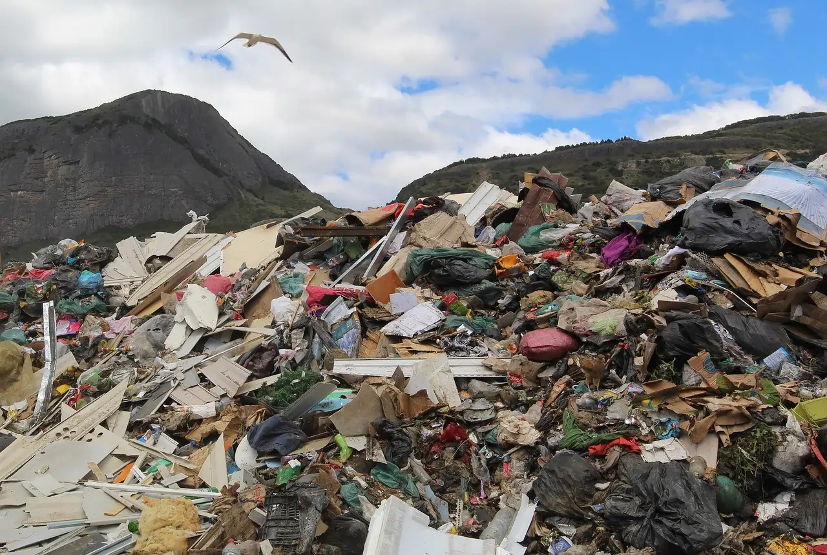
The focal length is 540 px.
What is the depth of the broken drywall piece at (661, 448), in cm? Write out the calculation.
Opposite edges: (641, 455), (685, 448)
Actual span ~ 32.3 cm
Span in pixels = sqrt((685 - 641)**2 + (455 - 448)**2) = 45 px
Distance from the camera = focal length * actual span / span in pixels = 540 * 32.3 / 45 = 387.6 cm
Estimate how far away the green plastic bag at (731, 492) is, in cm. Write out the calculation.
Opposite edges: (727, 476), (727, 515)
Actual span ~ 25.5 cm
Span in pixels = 515 - 476 = 39 px
Distance from the camera = focal length * actual span / span in pixels = 540 * 25.5 / 39 = 353.1 cm
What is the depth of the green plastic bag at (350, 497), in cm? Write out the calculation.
Opposite edges: (353, 482), (353, 508)
Actual span ~ 19.5 cm
Span in pixels = 508 - 482 = 26 px
Distance from the camera = focal length * actual span / span in pixels = 540 * 19.5 / 26 = 405.0 cm
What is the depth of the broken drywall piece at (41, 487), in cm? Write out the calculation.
Opposite edges: (22, 482), (66, 489)
Actual span ~ 37.7 cm
Span in pixels = sqrt((66 - 22)**2 + (489 - 482)**2) = 45 px
Distance from the camera = focal length * actual span / span in pixels = 540 * 37.7 / 45 = 452.4 cm
